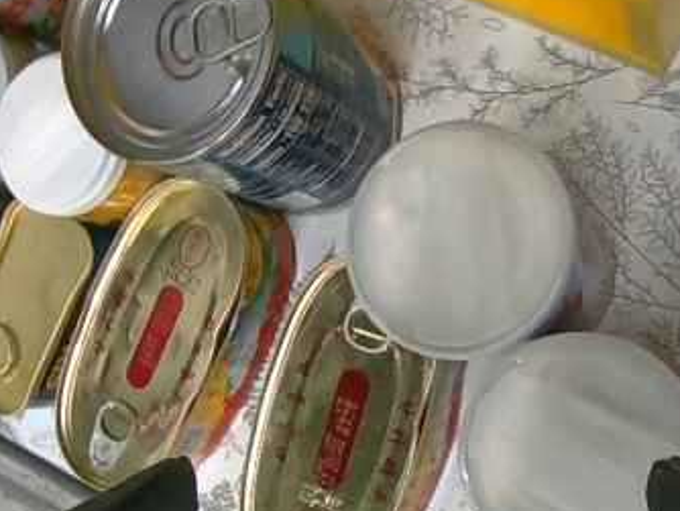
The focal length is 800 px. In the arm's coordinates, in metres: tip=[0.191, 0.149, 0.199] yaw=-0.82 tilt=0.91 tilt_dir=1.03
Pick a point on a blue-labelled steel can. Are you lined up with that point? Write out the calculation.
Blue-labelled steel can: pixel (220, 53)
Going straight down, the gripper lands at: (515, 436)
Gap right in the image ≈ -0.099 m
Gap up in the image ≈ 0.121 m
Image right, in the arm's axes = (cos(yaw), sin(yaw)) = (cos(-0.82), sin(-0.82)) = (0.682, -0.731)
Image up, in the arm's axes = (-sin(yaw), cos(yaw)) = (0.731, 0.682)
Move = gap right * image right + gap up * image up = -0.099 * (0.682, -0.731) + 0.121 * (0.731, 0.682) = (0.021, 0.155) m
Goal = tip + move = (0.191, 0.149) + (0.021, 0.155) = (0.212, 0.304) m
Distance to move = sqrt(0.021^2 + 0.155^2) = 0.156 m
Lined up (within 0.02 m)? 0.156 >= 0.02, so no
